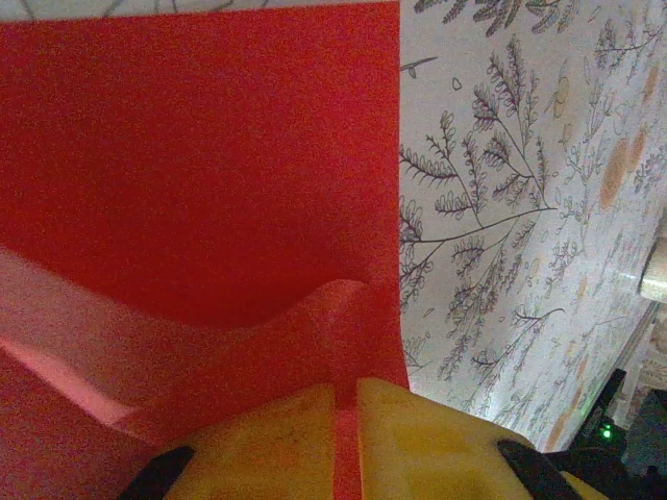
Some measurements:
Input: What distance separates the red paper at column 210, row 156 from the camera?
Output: 5.8 centimetres
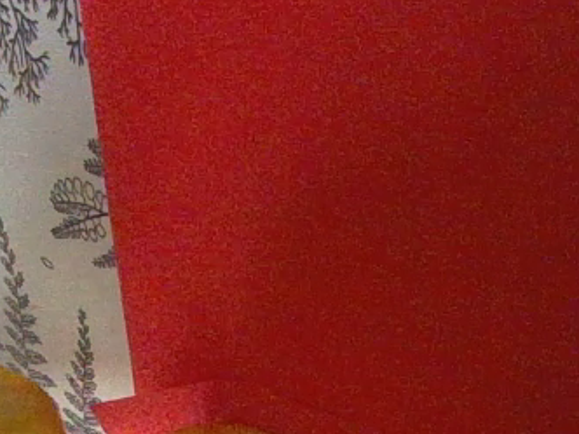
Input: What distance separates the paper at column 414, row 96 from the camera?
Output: 6.1 centimetres
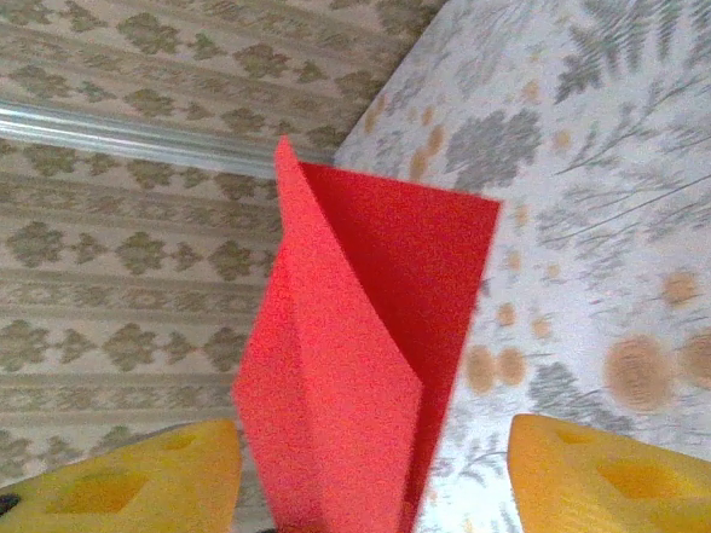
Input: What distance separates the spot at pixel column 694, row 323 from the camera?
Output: 23.3 centimetres
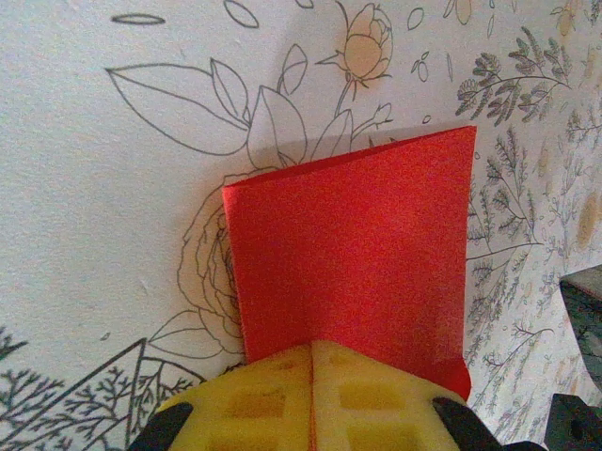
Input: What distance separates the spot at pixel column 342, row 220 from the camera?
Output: 8.9 centimetres
